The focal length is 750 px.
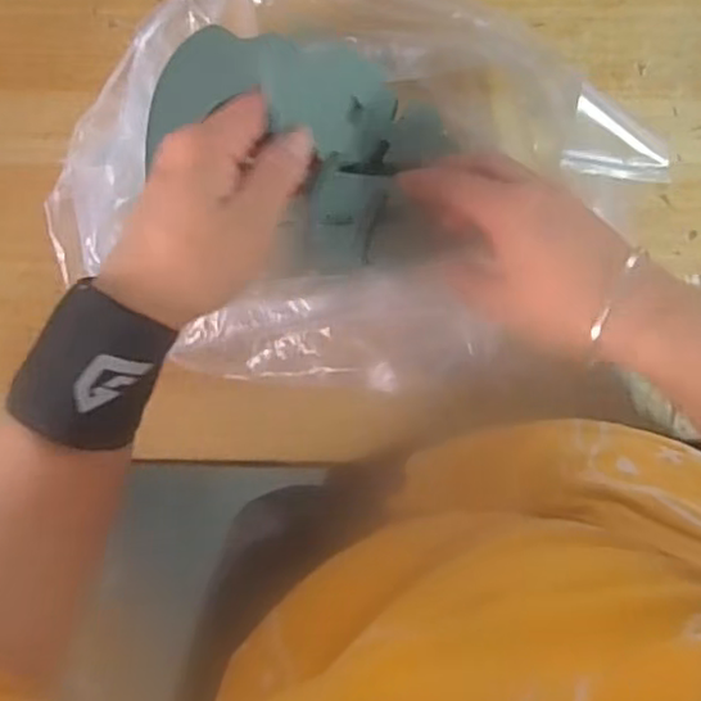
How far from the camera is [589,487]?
35.8 centimetres

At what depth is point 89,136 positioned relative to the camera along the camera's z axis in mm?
432

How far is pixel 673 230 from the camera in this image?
514 millimetres

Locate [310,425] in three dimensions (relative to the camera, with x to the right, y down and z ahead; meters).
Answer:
(-0.027, 0.046, 0.551)

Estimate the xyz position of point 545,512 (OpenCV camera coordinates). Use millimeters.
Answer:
(84, 65, 342)

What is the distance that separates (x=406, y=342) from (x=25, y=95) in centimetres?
31.7

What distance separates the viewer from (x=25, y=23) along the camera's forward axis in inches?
19.69

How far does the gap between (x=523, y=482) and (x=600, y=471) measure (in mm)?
37

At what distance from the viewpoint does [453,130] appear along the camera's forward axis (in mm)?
494

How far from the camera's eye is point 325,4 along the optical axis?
40.7 cm

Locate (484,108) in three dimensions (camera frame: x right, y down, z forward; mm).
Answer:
(93, -167, 486)

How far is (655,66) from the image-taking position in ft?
1.635

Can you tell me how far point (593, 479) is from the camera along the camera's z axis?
0.363 meters

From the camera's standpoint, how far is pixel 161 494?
528 millimetres
